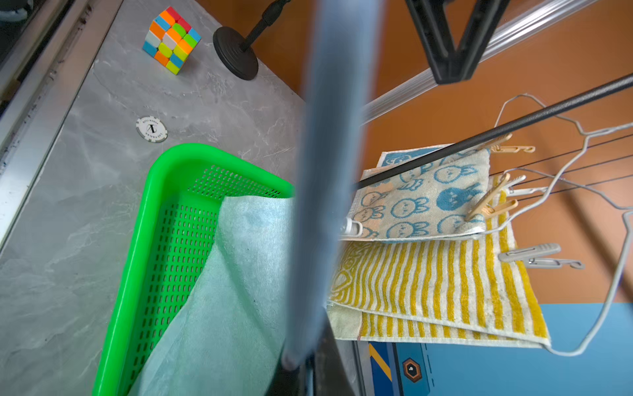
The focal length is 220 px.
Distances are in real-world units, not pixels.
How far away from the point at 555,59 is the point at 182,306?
0.921 meters

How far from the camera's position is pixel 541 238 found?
1.561 ft

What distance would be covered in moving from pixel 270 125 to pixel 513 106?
0.623 m

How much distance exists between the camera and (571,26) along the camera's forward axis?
53.4 centimetres

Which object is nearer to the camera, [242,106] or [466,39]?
[466,39]

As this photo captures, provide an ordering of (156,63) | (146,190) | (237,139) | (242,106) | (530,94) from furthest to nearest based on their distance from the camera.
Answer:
(530,94) > (242,106) > (237,139) > (156,63) > (146,190)

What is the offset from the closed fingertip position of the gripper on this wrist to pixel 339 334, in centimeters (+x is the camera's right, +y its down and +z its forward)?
(5.0, 17.5, 28.5)

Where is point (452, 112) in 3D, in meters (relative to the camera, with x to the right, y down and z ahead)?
(0.427, -0.225, 0.664)

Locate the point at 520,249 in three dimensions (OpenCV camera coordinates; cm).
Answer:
(26.9, 6.8, 28.3)

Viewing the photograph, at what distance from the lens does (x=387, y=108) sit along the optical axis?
0.805 m

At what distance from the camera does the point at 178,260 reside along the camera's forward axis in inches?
12.30

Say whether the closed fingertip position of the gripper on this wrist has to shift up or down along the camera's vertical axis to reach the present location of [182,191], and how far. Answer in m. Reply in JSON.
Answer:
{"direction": "up", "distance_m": 0.054}

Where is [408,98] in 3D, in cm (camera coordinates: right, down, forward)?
(33.9, -30.3, 76.3)

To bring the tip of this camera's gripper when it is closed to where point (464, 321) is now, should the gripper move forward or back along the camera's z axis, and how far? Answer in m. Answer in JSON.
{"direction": "forward", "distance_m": 0.171}

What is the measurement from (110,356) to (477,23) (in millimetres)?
319

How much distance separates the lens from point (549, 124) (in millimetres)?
512

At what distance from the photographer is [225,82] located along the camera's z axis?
47.5 centimetres

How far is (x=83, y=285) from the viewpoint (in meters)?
0.237

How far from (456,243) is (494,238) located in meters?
0.047

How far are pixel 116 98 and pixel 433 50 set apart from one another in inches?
15.27

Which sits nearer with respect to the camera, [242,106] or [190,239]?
[190,239]

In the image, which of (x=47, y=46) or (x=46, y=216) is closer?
(x=46, y=216)

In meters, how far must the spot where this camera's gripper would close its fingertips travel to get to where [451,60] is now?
0.155

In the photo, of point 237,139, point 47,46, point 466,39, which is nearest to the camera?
point 466,39

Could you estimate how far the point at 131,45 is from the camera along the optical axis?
343mm

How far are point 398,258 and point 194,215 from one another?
349 millimetres

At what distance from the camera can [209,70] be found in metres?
0.450
